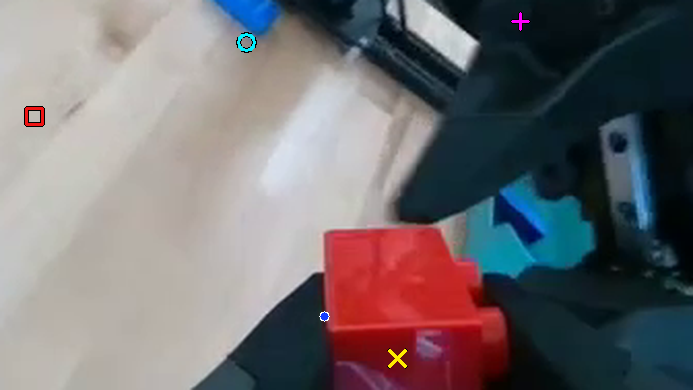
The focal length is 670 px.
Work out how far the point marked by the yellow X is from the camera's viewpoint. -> 8.9 cm
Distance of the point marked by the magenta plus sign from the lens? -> 19.0 cm
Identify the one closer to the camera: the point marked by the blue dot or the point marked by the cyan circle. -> the point marked by the blue dot
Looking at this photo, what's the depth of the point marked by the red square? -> 46.4 cm
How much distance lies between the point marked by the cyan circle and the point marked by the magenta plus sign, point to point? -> 48.0 cm
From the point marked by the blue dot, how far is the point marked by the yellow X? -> 1.1 cm
